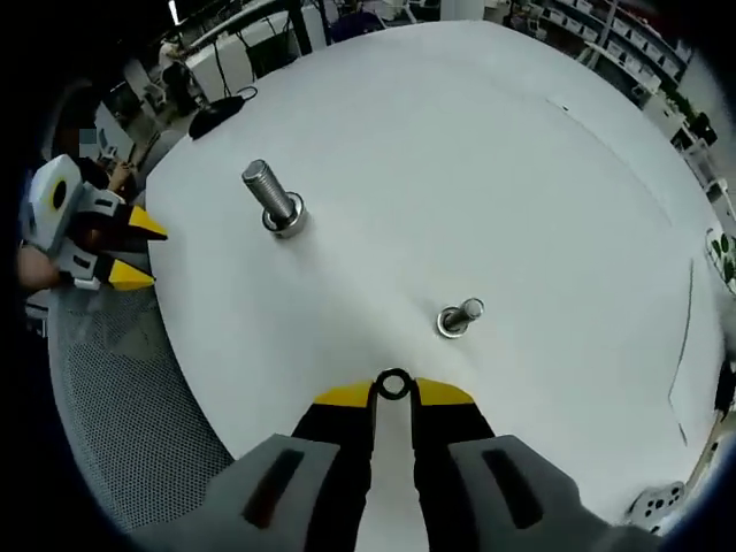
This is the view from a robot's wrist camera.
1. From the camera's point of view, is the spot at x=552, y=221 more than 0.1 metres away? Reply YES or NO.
YES
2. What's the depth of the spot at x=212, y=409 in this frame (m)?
0.146 metres
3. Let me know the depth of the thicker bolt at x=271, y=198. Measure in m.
0.152 metres
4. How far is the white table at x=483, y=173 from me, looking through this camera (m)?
0.196 metres
